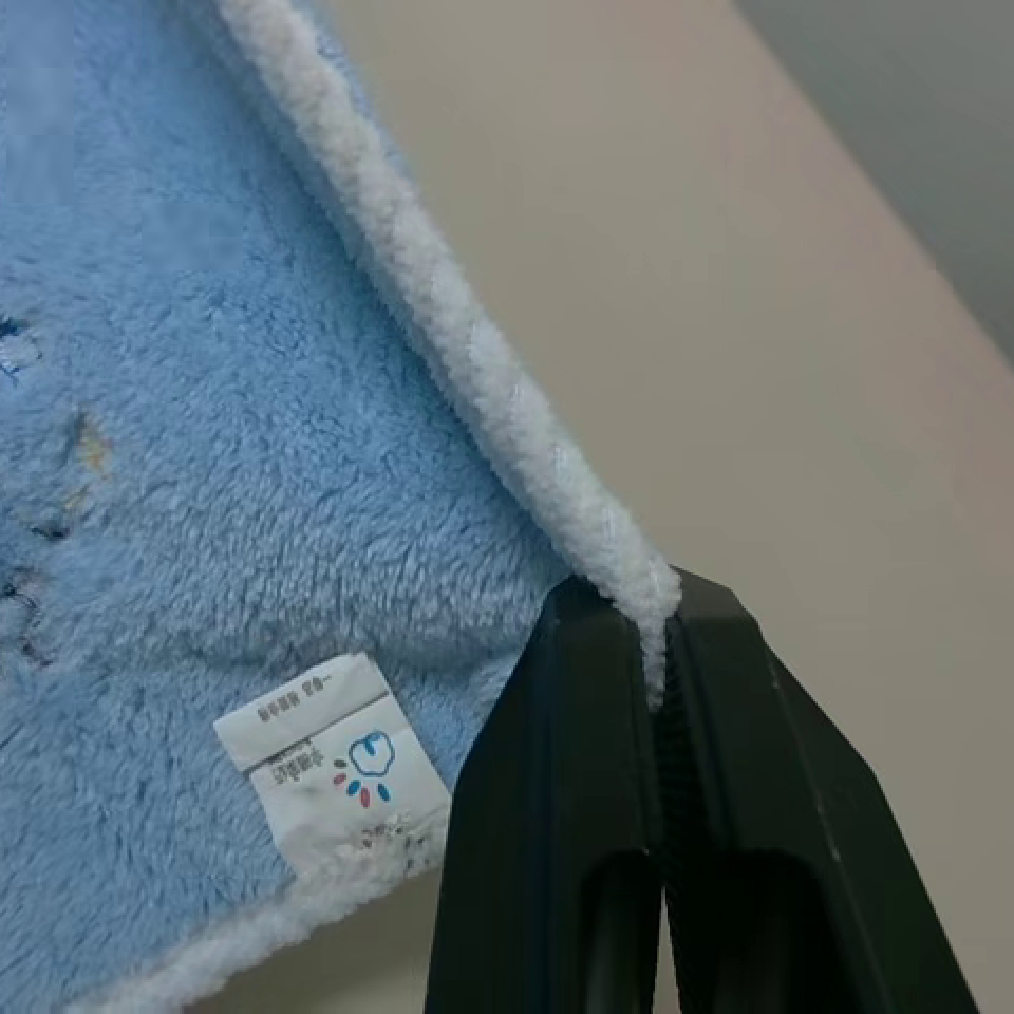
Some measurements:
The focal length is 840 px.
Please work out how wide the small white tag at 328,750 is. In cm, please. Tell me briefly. Side to side, the width of the small white tag at 328,750 is about 1.9 cm.
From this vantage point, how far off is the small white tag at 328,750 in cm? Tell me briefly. The small white tag at 328,750 sits 9.9 cm from the camera.
